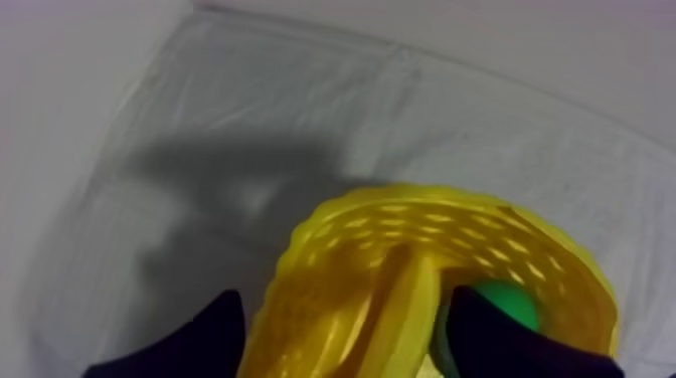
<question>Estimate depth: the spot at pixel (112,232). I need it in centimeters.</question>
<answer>30.6 centimeters</answer>
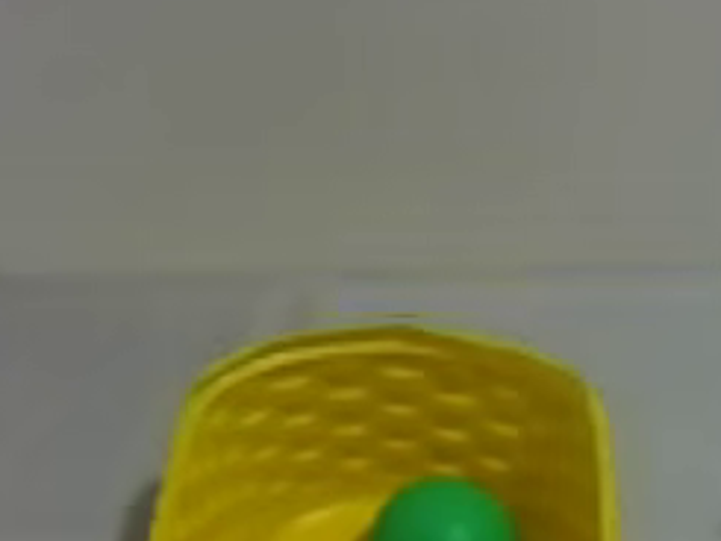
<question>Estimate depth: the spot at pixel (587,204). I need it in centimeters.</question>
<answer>69.9 centimeters</answer>
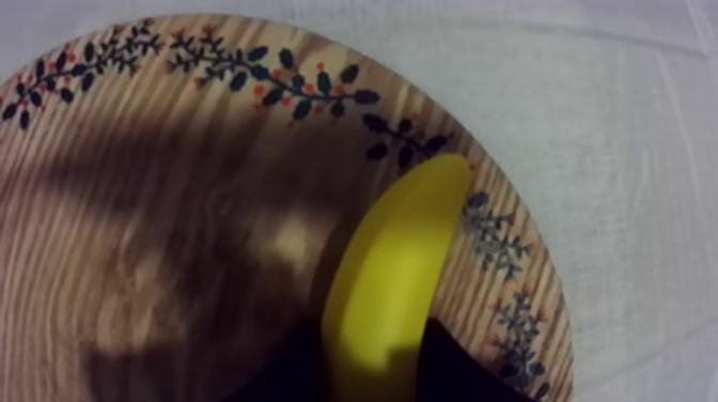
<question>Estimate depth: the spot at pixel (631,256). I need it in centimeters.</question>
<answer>21.0 centimeters</answer>
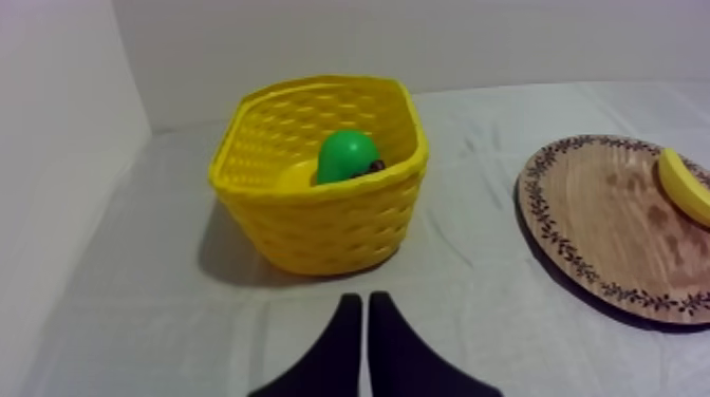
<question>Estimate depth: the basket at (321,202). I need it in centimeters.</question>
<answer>30.7 centimeters</answer>
